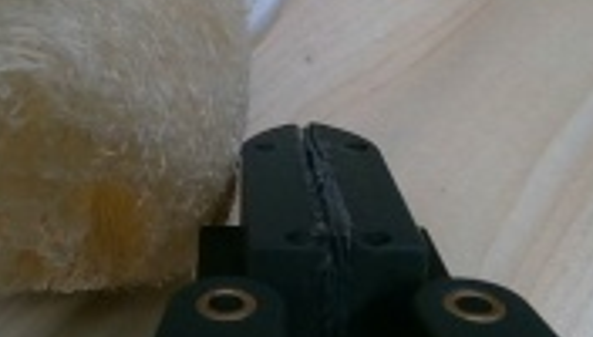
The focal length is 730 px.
1. quick q: the point at [439, 335] farther from cam than the point at [284, 62]? Reply YES or NO.
NO.
2. quick q: the point at [75, 308] farther from cam than the point at [483, 325]? Reply YES or NO.
YES.
3. What's the distance from my viewpoint to the point at [507, 96]? No need to be exact.
15 centimeters.
4. What distance is the point at [315, 8] from the camera at? No need to be exact.
15 centimeters.
5. The point at [382, 15] — depth? No need to be exact.
15 centimeters.
6. Tell me the distance between the point at [75, 308] and the point at [382, 15]. No need to be exact.
8 centimeters.
